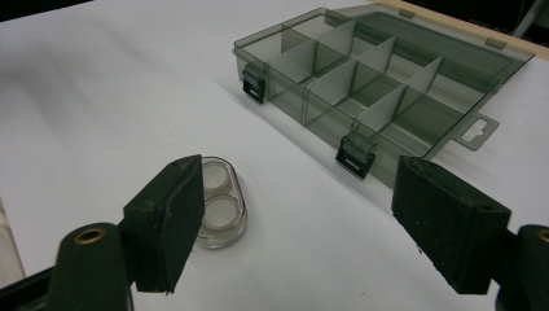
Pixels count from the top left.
Query: Say the depth of the surface at (34, 80). Give it in cm. Write numbers in words.
Result: Twenty-nine centimetres.
Query: Along the viewing direction, how far away is the case at pixel (220, 207) in cm? Write numbers in words.
Result: Eighteen centimetres.
Query: Depth to the surface at (93, 206), please. Give it in cm. Write numbers in words.
Result: Twenty centimetres.
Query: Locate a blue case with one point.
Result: No blue case visible.
